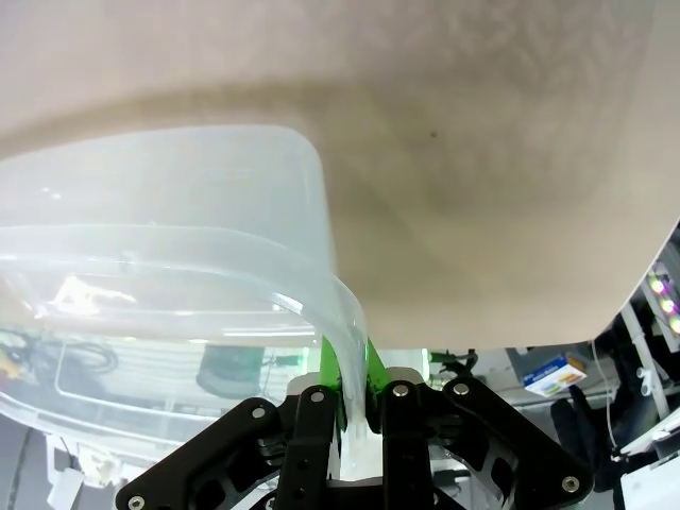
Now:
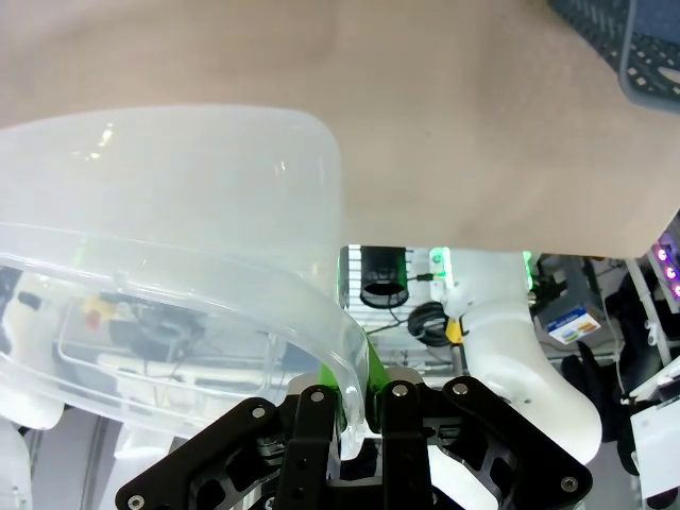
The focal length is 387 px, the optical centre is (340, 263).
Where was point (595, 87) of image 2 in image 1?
[372, 19]
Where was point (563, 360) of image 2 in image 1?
[553, 404]
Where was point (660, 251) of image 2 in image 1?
[655, 282]
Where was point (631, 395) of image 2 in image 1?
[623, 452]
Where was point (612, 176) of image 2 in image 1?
[495, 218]
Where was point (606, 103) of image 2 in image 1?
[419, 53]
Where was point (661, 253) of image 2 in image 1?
[657, 285]
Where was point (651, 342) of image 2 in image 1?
[645, 392]
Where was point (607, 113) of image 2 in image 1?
[430, 76]
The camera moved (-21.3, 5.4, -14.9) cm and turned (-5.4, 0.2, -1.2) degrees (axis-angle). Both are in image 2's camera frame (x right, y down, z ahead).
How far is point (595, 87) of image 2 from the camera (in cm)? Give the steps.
Same point in image 1: (372, 19)
Lens distortion: too large to triangulate
Estimated depth ≈ 26.5 cm
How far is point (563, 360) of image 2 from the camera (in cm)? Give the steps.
Same point in image 1: (553, 404)
Lens distortion: too large to triangulate
Estimated depth ≈ 225.8 cm
